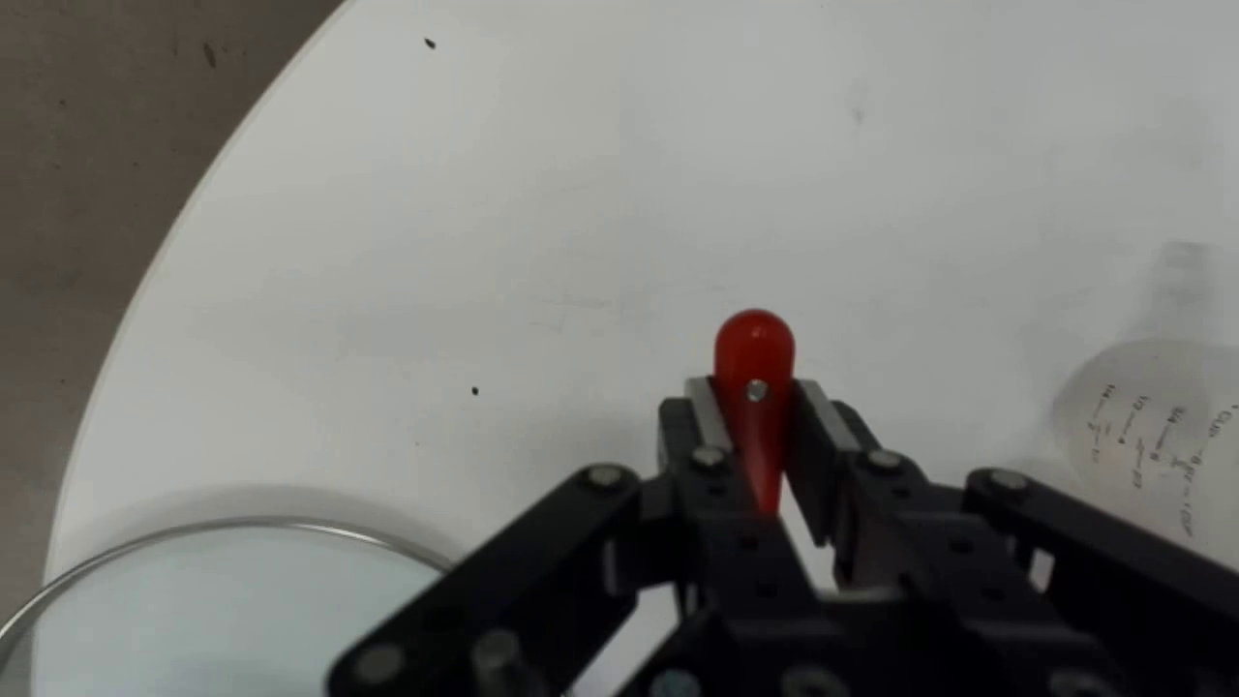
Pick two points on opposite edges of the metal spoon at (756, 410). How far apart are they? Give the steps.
Actual size ≈ 1.5 cm
Edge pixels: (721, 407), (786, 413)
Size in the image = √((786 − 721)² + (413 − 407)²) = 65 px
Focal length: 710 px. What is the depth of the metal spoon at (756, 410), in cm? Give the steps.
Depth = focal length × actual size / size in the image = 710 × 1.5 / 65 = 16.4 cm
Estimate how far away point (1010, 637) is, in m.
0.079
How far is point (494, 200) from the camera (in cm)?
24.3
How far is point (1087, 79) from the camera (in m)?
0.258
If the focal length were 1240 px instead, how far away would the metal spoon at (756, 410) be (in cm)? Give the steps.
Depth = focal length × actual size / size in the image = 1240 × 1.5 / 65 = 28.6 cm
